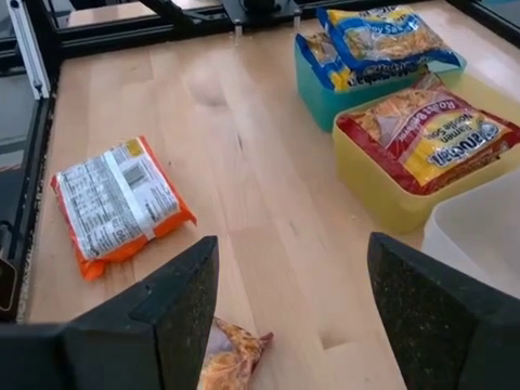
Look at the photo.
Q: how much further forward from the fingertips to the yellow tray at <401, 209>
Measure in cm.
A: 18.8 cm.
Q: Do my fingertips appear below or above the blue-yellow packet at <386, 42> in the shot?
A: Below.
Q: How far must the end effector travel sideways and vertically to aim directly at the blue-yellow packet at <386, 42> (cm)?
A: Right: 12.8 cm and up: 7.7 cm.
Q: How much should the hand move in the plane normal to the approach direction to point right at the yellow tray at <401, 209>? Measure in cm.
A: Right: 11.4 cm and down: 6.4 cm.
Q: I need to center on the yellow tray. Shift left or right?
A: Right.
